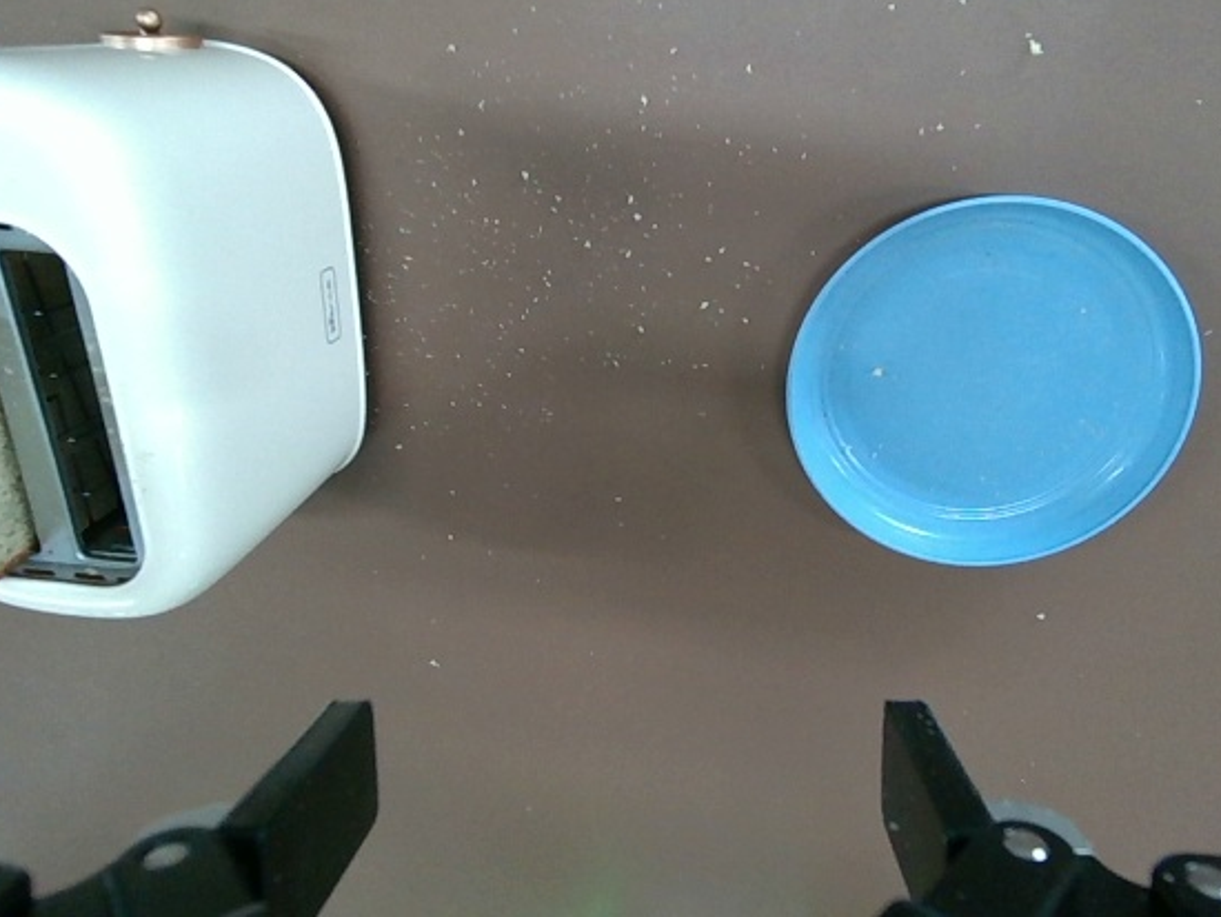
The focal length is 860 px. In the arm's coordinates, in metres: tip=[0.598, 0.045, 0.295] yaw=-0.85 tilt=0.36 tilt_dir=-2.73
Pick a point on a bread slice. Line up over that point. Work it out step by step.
Bread slice: at (1, 522)
Spot straight below the gripper: (731, 269)
Offset right in the picture ≈ -0.275 m
Offset up in the picture ≈ -0.055 m
Picture right, in the arm's axes = (cos(yaw), sin(yaw)) = (cos(-0.85), sin(-0.85)) = (0.660, -0.751)
Picture up, in the arm's axes = (-sin(yaw), cos(yaw)) = (0.751, 0.660)
Move = offset right · picture right + offset up · picture up = -0.275 · (0.660, -0.751) + (-0.055) · (0.751, 0.660) = (-0.223, 0.170) m
New position = tip + move = (0.598, 0.045) + (-0.223, 0.170) = (0.375, 0.215) m
Length of the move = √((-0.223)² + 0.170²) = 0.280 m
Lined up before the move (within 0.02 m)? 0.280 ≥ 0.02, so no
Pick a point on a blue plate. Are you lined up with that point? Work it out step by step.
Blue plate: at (997, 363)
Spot straight below the gripper: (731, 269)
Offset right in the picture ≈ 0.136 m
Offset up in the picture ≈ -0.045 m
Picture right, in the arm's axes = (cos(yaw), sin(yaw)) = (cos(-0.85), sin(-0.85)) = (0.660, -0.751)
Picture up, in the arm's axes = (-sin(yaw), cos(yaw)) = (0.751, 0.660)
Move = offset right · picture right + offset up · picture up = 0.136 · (0.660, -0.751) + (-0.045) · (0.751, 0.660) = (0.056, -0.132) m
New position = tip + move = (0.598, 0.045) + (0.056, -0.132) = (0.654, -0.087) m
Length of the move = √(0.056² + (-0.132)²) = 0.143 m
Lined up (within 0.02 m)? 0.143 ≥ 0.02, so no
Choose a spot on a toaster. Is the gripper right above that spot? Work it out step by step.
Toaster: at (163, 294)
Spot straight below the gripper: (731, 269)
Offset right in the picture ≈ -0.194 m
Offset up in the picture ≈ 0.033 m (as if seen from straight overhead; perspective puts the point's pixel below the landing spot)
Picture right, in the arm's axes = (cos(yaw), sin(yaw)) = (cos(-0.85), sin(-0.85)) = (0.660, -0.751)
Picture up, in the arm's axes = (-sin(yaw), cos(yaw)) = (0.751, 0.660)
Move = offset right · picture right + offset up · picture up = -0.194 · (0.660, -0.751) + 0.033 · (0.751, 0.660) = (-0.103, 0.167) m
New position = tip + move = (0.598, 0.045) + (-0.103, 0.167) = (0.495, 0.212) m
Length of the move = √((-0.103)² + 0.167²) = 0.196 m
Lined up (within 0.02 m)? 0.196 ≥ 0.02, so no
